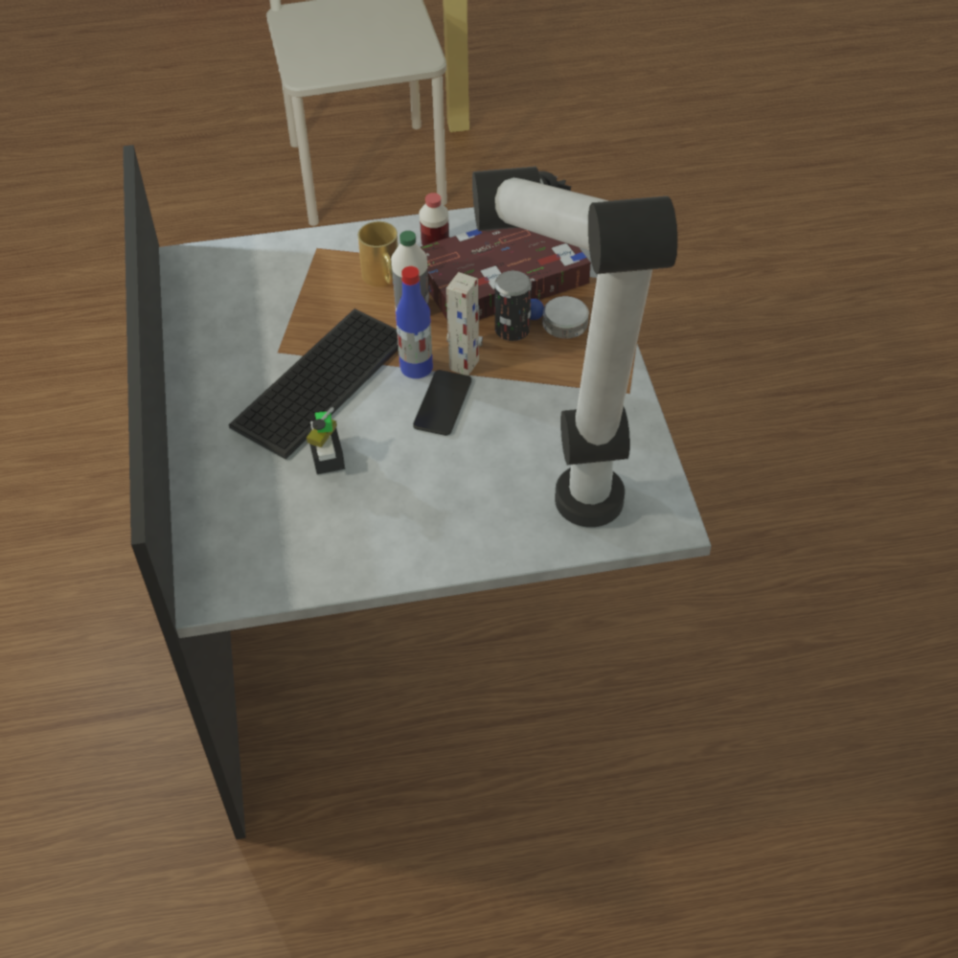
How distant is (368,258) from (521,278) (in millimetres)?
316

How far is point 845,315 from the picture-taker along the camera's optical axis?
3.584 m

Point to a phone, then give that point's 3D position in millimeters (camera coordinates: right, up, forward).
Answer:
(442, 402), at (-66, 136, 2373)

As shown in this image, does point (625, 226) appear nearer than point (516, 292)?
Yes

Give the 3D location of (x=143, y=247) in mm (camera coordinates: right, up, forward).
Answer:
(-604, 416, 2395)

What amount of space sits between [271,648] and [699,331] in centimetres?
143.4

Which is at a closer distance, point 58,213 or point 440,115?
point 440,115

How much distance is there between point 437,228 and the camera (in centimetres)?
258.1

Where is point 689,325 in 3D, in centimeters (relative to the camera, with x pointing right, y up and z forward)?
(56.3, 41.2, 356.7)

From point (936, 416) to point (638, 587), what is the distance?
3.094ft

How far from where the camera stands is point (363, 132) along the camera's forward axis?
4125 mm

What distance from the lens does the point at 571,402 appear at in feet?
7.811

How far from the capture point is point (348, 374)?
2.408 m

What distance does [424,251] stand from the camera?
256.1 cm

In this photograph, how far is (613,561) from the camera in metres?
2.162

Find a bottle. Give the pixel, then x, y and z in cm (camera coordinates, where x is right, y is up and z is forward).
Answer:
[414,328], at (-11.3, 26.3, 232.3)

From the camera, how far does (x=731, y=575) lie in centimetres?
304.6

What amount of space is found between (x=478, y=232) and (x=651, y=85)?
1.925 metres

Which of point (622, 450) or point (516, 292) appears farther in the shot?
point (516, 292)
